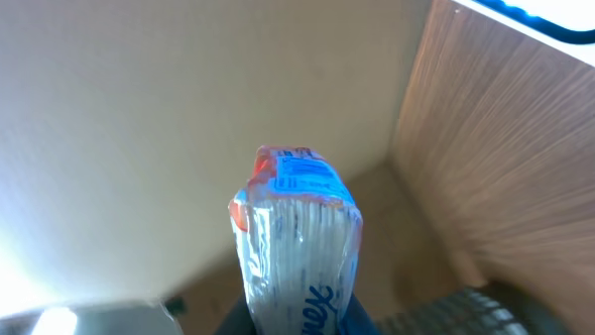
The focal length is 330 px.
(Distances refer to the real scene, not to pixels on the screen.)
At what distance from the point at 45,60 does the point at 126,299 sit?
82.3 centimetres

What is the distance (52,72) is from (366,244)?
2.589ft

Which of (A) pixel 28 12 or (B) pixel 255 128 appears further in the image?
(B) pixel 255 128

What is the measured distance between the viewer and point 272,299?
6.8 cm

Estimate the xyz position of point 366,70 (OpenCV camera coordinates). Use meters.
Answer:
(0.087, -0.122, 0.410)

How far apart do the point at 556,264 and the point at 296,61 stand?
353 millimetres

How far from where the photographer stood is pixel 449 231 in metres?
0.66

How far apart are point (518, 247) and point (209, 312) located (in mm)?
804

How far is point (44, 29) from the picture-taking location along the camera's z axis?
186 millimetres

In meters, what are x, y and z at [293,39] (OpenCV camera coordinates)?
(-0.003, -0.116, 0.298)

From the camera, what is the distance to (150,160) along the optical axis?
0.35 meters

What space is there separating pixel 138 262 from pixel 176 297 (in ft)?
1.23

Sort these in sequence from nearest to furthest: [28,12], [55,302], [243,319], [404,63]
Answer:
[243,319]
[28,12]
[404,63]
[55,302]

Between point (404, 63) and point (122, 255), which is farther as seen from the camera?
point (122, 255)

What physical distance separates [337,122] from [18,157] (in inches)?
15.35

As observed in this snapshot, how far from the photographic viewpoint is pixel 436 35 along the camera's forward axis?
13.60 inches

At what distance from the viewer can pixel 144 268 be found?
0.69 metres

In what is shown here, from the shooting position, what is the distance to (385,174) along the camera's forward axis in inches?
35.60

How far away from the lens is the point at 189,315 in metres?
0.94

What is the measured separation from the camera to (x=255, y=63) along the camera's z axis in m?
0.30

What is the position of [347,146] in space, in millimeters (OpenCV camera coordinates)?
(99, -41, 646)

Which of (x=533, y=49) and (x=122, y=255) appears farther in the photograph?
(x=122, y=255)

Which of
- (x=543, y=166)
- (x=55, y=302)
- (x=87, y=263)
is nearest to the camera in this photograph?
(x=543, y=166)
